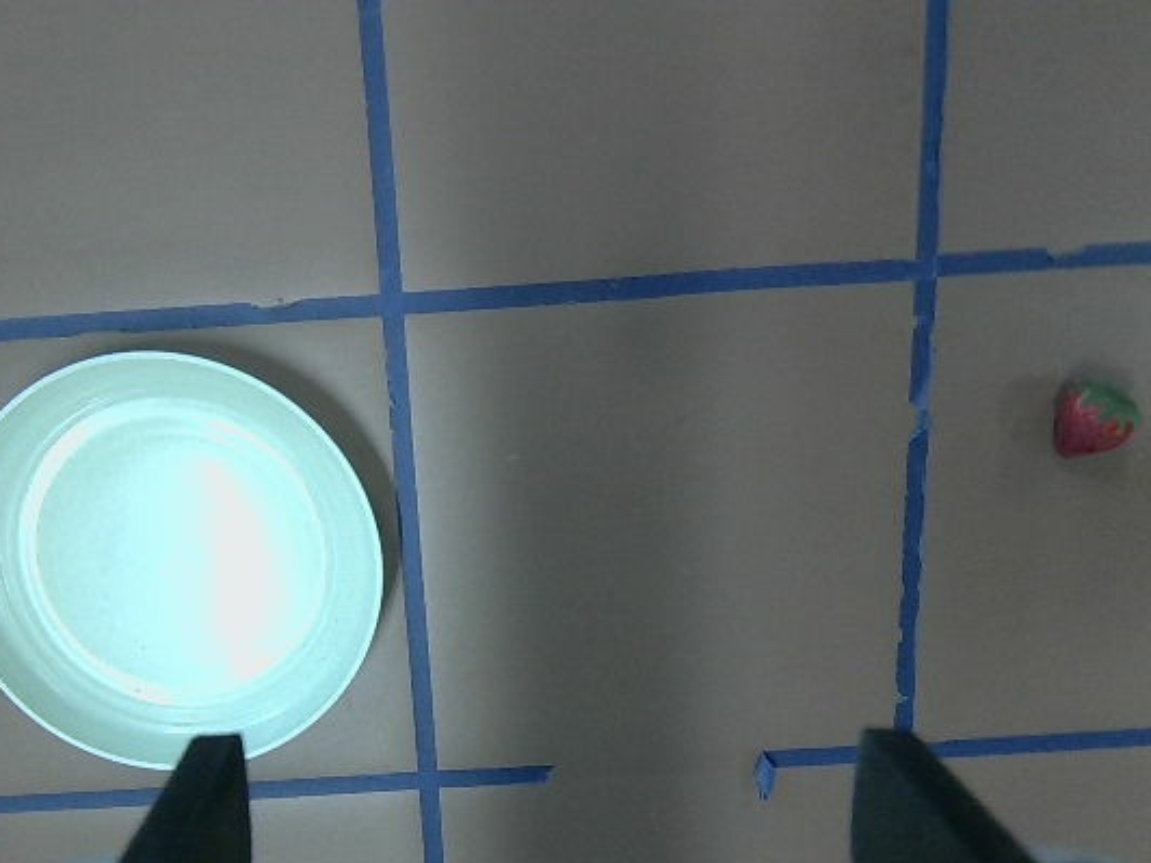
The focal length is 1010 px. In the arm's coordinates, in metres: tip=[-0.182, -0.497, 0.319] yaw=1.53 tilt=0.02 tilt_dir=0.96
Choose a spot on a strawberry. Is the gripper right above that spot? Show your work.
Strawberry: at (1095, 420)
Where the gripper would land: (506, 452)
Error right in the image ≈ 0.257 m
Error up in the image ≈ 0.012 m
Image right, in the arm's axes = (cos(yaw), sin(yaw)) = (cos(1.53), sin(1.53)) = (0.041, 0.999)
Image up, in the arm's axes = (-sin(yaw), cos(yaw)) = (-0.999, 0.041)
Move = error right × image right + error up × image up = 0.257 × (0.041, 0.999) + 0.012 × (-0.999, 0.041) = (-0.001, 0.257) m
New position = tip + move = (-0.182, -0.497) + (-0.001, 0.257) = (-0.183, -0.240) m
Distance to move = √((-0.001)² + 0.257²) = 0.257 m
Lined up (within 0.02 m)? 0.257 ≥ 0.02, so no
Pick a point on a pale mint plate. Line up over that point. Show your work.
Pale mint plate: at (163, 546)
Where the gripper would land: (506, 452)
Error right in the image ≈ -0.160 m
Error up in the image ≈ -0.041 m
Image right, in the arm's axes = (cos(yaw), sin(yaw)) = (cos(1.53), sin(1.53)) = (0.041, 0.999)
Image up, in the arm's axes = (-sin(yaw), cos(yaw)) = (-0.999, 0.041)
Move = error right × image right + error up × image up = -0.160 × (0.041, 0.999) + (-0.041) × (-0.999, 0.041) = (0.034, -0.162) m
New position = tip + move = (-0.182, -0.497) + (0.034, -0.162) = (-0.148, -0.659) m
Distance to move = √(0.034² + (-0.162)²) = 0.166 m
Already lined up (within 0.02 m)? 0.166 ≥ 0.02, so no
